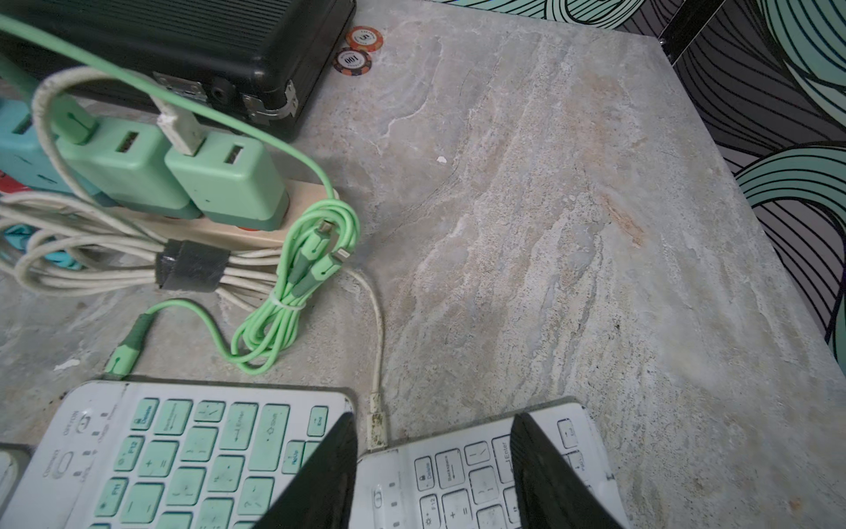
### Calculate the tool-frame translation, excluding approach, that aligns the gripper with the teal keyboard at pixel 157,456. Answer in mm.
140 millimetres to the left and 62 millimetres down

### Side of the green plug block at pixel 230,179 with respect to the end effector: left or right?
left

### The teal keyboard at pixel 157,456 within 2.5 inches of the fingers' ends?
no

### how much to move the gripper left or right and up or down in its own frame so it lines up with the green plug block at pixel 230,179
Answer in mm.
102 millimetres to the left and 56 millimetres up

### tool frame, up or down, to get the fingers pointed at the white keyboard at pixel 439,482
down

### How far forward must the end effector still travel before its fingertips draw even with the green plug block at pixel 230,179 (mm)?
87 millimetres

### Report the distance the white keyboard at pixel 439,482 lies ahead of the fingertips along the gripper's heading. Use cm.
3.5 centimetres

